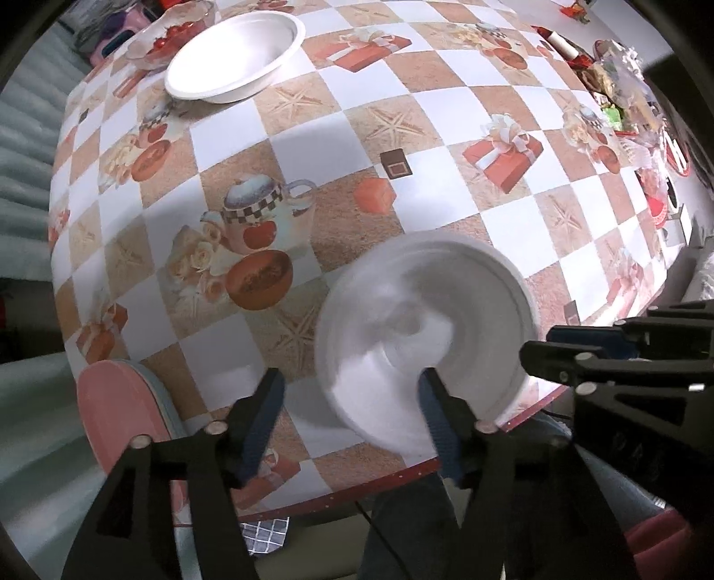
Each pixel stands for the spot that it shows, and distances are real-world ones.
[INFO] direct distance pixel (444, 466)–pixel (204, 195): 236 mm
[INFO] pixel (292, 212) observed depth: 191 mm
[INFO] pixel (211, 306) distance from pixel (178, 226): 75 mm
[INFO] dist pixel (292, 212) to pixel (179, 379): 164 mm
